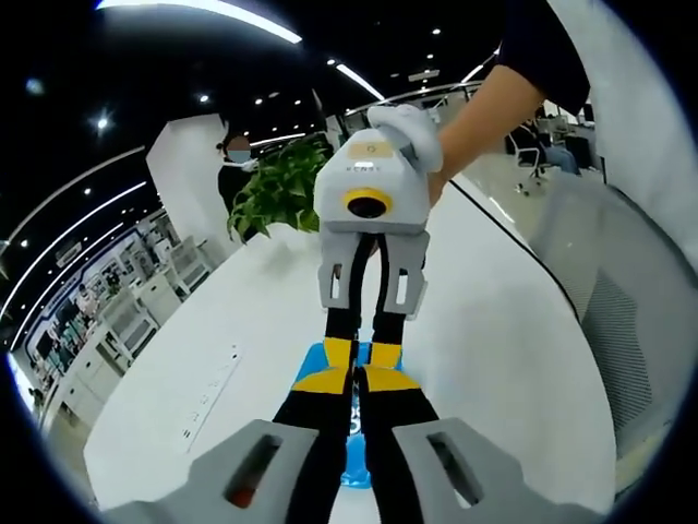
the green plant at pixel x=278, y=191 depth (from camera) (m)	0.605
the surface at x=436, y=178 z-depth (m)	0.201
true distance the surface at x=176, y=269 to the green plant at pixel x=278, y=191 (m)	2.347
